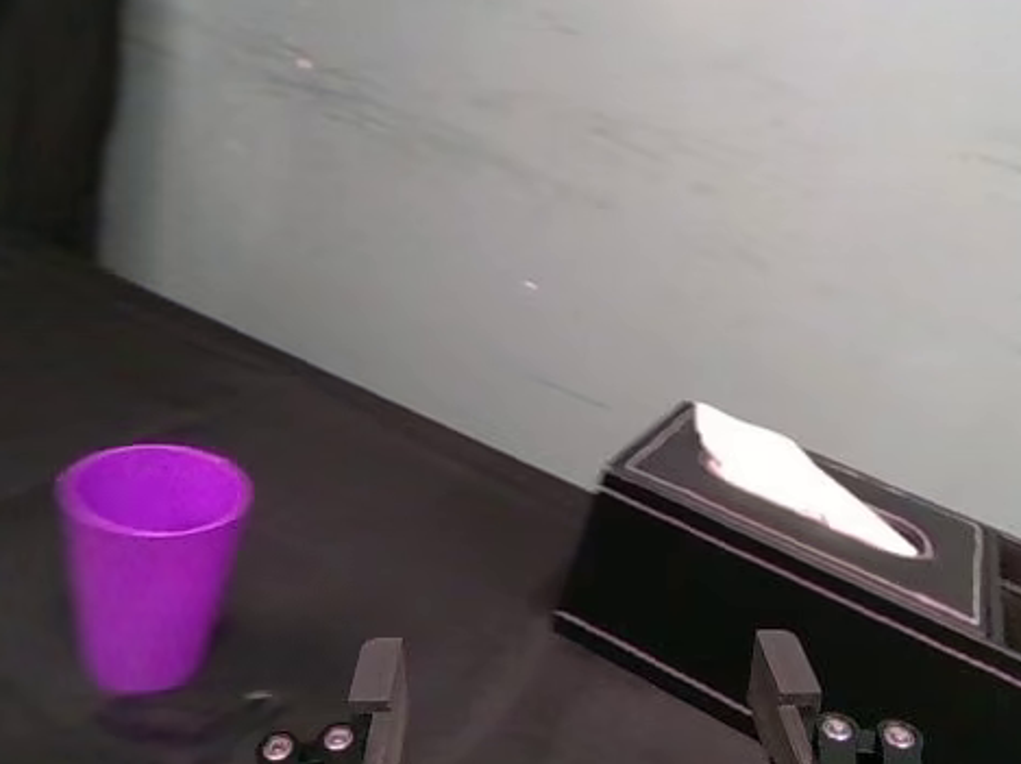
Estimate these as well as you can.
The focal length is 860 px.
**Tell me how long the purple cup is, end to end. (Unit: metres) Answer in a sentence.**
Taking its longest dimension, the purple cup measures about 0.095 meters.

